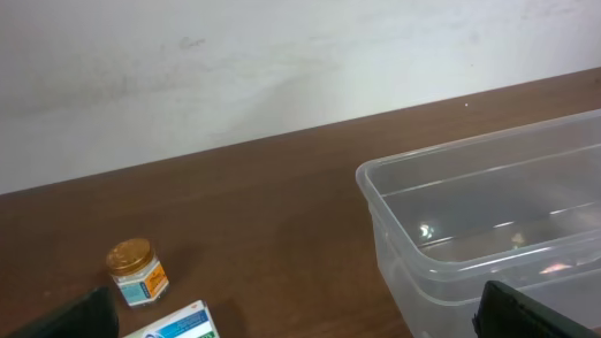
What is the depth value of the surface at (0, 328) in centimetres? Digits only. Answer: 33.6
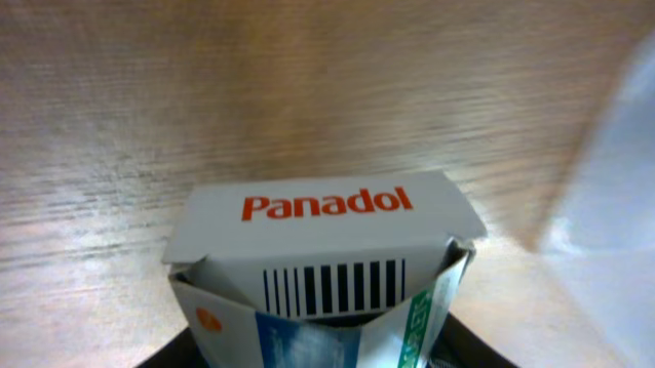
What is the depth value of the surface at (392, 136) in centimetres? Digits only. Answer: 11.3
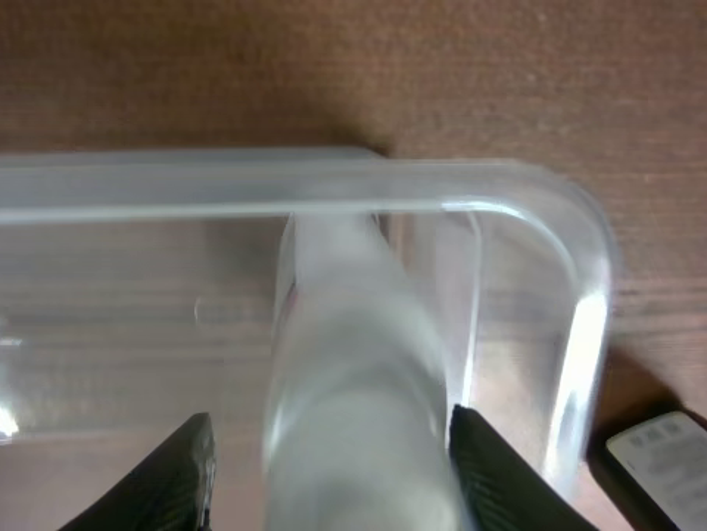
What is the depth value of the surface at (209, 196) in centimetres? Digits only. Answer: 6.4
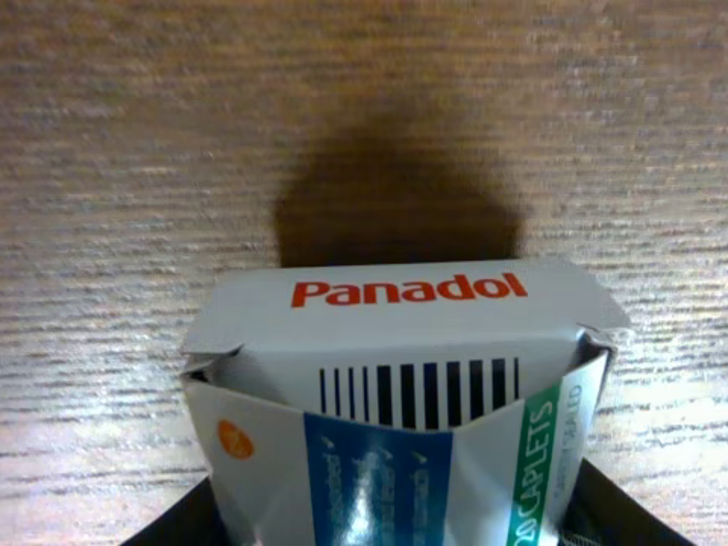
What is the depth value of the surface at (37, 140) in centimetres? Digits only. Answer: 7.5
